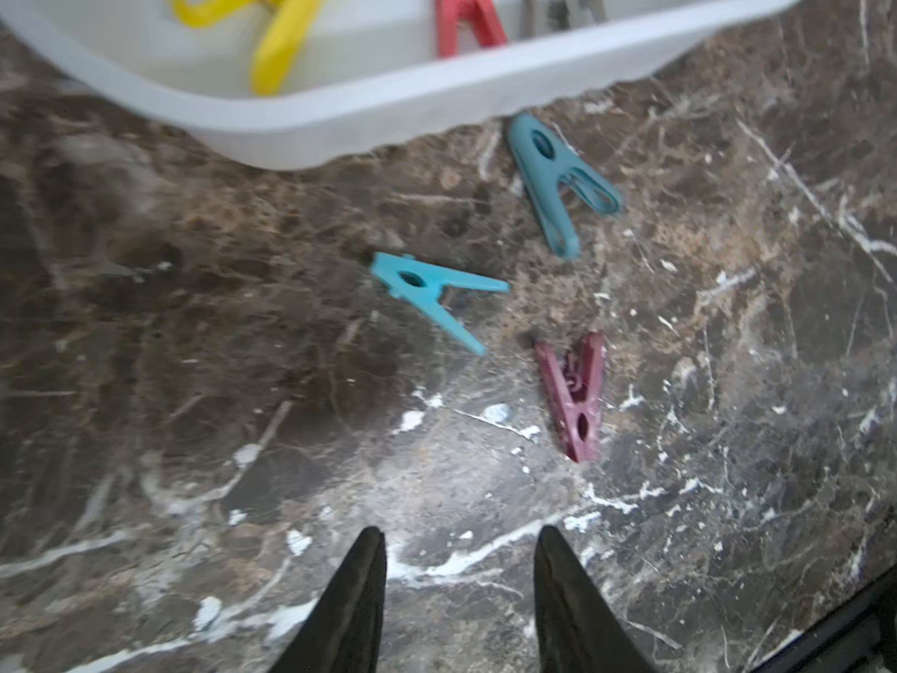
Q1. How far to go forward till I'm level with the yellow clothespin at (x=282, y=40)? A rough figure will do.
A1. The forward distance from the fingertips along the tool axis to the yellow clothespin at (x=282, y=40) is 9cm.

Q2. Shift needed to aim at the white storage box at (x=368, y=92), excluding any forward motion? A rough figure will do.
A2. In the plane normal to the approach direction, the tool must move to align with the white storage box at (x=368, y=92) by 2cm to the left and 10cm up.

Q3. The purple clothespin at (x=573, y=386), left or right of the fingertips, and how much? A rough figure will do.
A3. The horizontal offset in the image from the tool tip to the purple clothespin at (x=573, y=386) is 5cm to the right.

Q4. offset fingertips→the teal clothespin at (x=551, y=166), gripper frame, all three axes
A rough figure will do.
A4. Getting the fingertips onto the teal clothespin at (x=551, y=166) requires moving 4cm to the right, 8cm up and 10cm forward.

Q5. Relative to the hand, does the yellow clothespin at (x=282, y=40) fall on the left or right?
A5. The lateral correction needed for the yellow clothespin at (x=282, y=40) is to the left.

Q6. What depth would a depth sensor at the camera report for the purple clothespin at (x=573, y=386)? A rough figure will do.
A6. Measured from the camera, the purple clothespin at (x=573, y=386) is 17cm away.

Q7. How far must the jaws travel forward to reach the level of the white storage box at (x=368, y=92)? A rough figure will do.
A7. Along the gripper's pointing direction, the white storage box at (x=368, y=92) lies ahead of the fingertips by 4cm.

